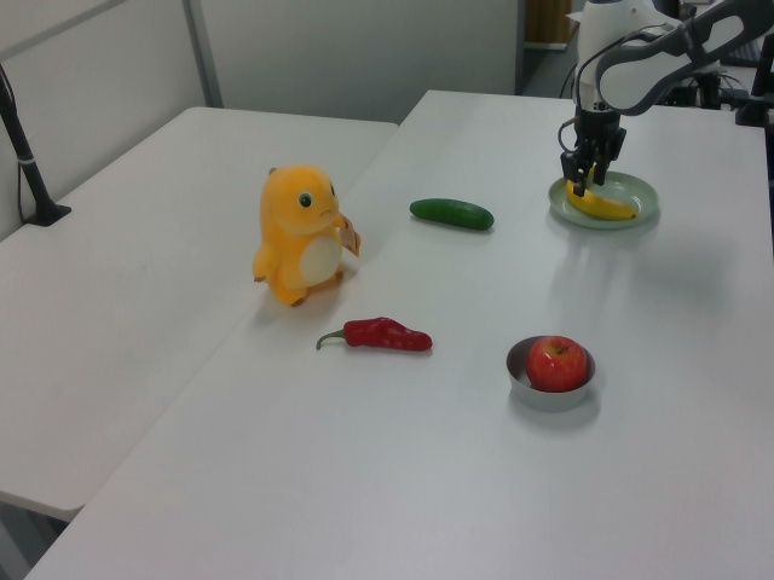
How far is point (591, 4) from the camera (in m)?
1.112
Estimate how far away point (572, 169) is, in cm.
127.8
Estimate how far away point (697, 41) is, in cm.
96.5
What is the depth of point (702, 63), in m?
0.978
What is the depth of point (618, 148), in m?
1.324
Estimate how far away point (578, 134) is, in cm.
126.1
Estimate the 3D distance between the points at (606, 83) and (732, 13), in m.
0.186
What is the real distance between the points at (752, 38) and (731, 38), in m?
0.025
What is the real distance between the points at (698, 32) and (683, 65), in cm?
4.7
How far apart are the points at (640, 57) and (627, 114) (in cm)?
9.2
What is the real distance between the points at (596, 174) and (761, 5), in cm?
47.8
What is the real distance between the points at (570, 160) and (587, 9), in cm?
24.9
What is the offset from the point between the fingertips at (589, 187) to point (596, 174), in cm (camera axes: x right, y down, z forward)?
1.4, -2.5, 0.1
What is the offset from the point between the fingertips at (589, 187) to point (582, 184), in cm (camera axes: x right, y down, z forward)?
-2.2, -0.2, -3.4
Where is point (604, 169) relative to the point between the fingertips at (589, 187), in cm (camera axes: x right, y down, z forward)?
2.1, -3.0, -2.0
